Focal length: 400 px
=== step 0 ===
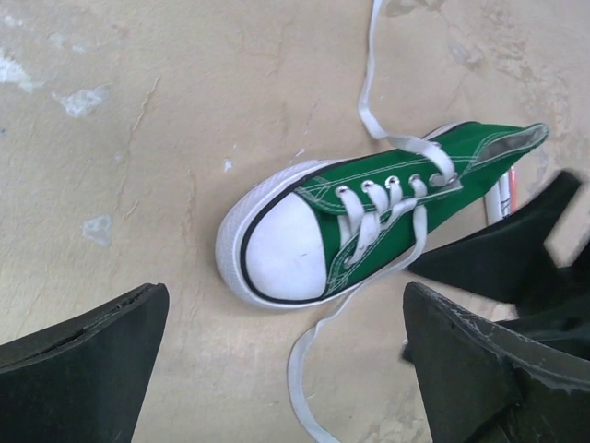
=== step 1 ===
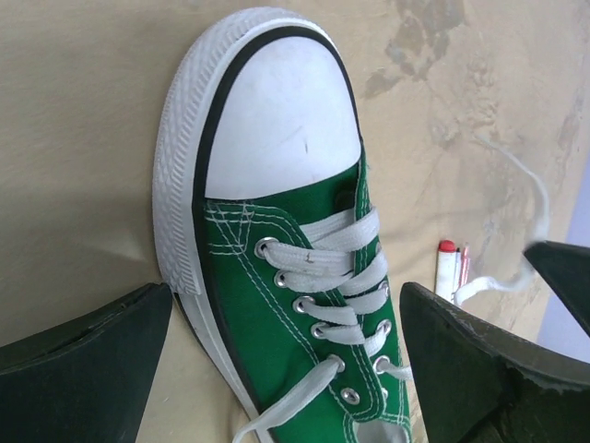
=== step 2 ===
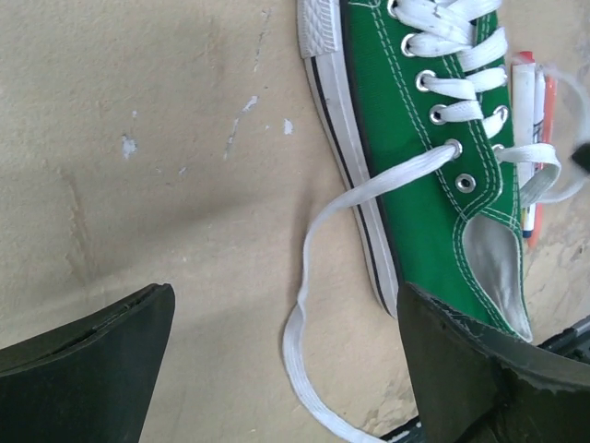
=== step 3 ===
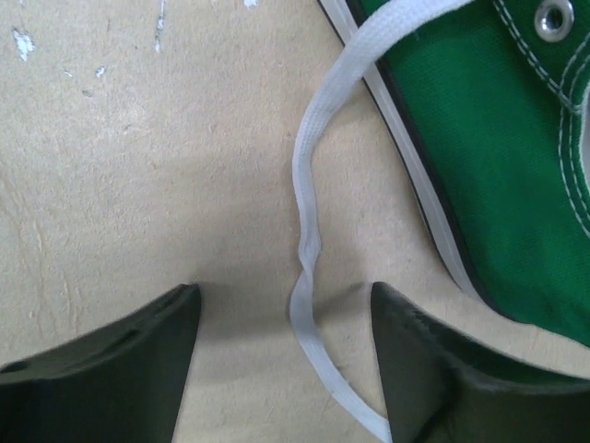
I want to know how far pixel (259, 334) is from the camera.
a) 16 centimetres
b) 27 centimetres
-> a) 16 centimetres
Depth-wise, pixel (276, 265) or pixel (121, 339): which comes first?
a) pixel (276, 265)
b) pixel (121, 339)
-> b) pixel (121, 339)
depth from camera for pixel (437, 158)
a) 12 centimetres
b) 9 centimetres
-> a) 12 centimetres
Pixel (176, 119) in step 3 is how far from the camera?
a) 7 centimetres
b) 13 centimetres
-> b) 13 centimetres
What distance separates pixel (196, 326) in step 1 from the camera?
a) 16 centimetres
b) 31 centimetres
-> a) 16 centimetres
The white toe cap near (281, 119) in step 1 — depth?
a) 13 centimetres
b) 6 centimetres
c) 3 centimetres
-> a) 13 centimetres
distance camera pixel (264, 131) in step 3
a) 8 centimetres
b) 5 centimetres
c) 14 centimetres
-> c) 14 centimetres
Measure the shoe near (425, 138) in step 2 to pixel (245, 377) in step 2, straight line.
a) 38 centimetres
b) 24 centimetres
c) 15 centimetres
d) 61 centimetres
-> c) 15 centimetres
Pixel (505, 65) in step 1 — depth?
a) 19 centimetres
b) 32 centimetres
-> b) 32 centimetres
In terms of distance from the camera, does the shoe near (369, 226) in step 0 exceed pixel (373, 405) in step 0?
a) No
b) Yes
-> a) No
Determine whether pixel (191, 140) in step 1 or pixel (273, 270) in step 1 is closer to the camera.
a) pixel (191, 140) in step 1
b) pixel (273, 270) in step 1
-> a) pixel (191, 140) in step 1
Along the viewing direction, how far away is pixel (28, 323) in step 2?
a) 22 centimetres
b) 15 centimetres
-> b) 15 centimetres
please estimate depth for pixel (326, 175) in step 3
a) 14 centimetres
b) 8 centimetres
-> a) 14 centimetres
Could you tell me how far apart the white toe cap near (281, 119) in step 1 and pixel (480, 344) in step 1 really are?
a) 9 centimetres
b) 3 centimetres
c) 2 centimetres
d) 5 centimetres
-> a) 9 centimetres
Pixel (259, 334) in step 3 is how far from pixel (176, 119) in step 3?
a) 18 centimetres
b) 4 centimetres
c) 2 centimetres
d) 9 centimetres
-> d) 9 centimetres
